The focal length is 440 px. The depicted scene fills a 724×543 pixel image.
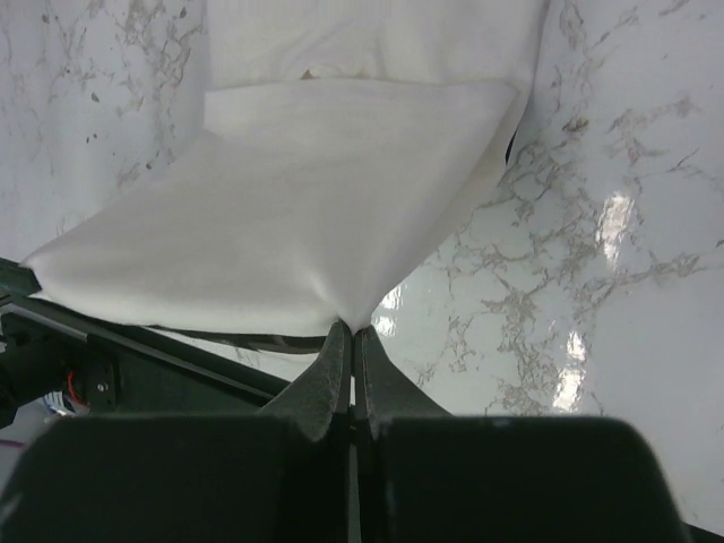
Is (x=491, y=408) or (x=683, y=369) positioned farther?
(x=491, y=408)

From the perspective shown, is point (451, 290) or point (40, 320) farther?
point (40, 320)

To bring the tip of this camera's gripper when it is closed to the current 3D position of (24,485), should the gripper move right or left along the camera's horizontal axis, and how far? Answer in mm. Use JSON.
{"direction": "left", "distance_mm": 22}

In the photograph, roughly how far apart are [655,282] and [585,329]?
1.86 inches

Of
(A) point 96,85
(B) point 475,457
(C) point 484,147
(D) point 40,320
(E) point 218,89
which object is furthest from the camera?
(D) point 40,320

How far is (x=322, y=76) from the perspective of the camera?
297 mm

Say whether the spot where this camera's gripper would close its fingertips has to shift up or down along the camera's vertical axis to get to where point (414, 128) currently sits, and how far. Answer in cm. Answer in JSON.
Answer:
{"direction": "up", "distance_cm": 10.6}

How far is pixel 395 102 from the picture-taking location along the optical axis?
0.272 metres

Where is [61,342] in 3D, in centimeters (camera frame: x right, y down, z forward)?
(-34.2, 8.0, 50.2)

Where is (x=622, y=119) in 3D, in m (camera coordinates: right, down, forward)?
(0.142, -0.083, 0.237)

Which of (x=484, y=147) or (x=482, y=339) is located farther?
(x=482, y=339)

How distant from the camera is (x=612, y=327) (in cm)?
26.5

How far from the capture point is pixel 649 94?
0.751ft

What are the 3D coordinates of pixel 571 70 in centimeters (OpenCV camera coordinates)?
(11.6, -11.1, 24.1)

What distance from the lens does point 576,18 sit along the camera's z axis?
0.234 metres

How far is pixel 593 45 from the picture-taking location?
23.4 cm

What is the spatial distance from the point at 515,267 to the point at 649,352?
0.300 ft

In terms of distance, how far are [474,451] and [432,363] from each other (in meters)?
0.298

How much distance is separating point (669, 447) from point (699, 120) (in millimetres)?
191

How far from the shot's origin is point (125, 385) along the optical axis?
48.0cm

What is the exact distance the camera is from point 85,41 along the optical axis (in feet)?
1.260

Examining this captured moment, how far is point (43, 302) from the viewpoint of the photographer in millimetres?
516

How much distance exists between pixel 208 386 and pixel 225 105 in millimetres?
258

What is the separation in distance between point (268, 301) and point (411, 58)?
18.8 cm

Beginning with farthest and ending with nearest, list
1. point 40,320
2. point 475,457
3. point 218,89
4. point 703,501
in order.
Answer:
point 40,320 → point 218,89 → point 703,501 → point 475,457

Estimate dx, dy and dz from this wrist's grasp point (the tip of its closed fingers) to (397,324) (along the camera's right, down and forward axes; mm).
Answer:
(30, 17, 176)

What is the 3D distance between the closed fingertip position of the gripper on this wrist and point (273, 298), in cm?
3.9
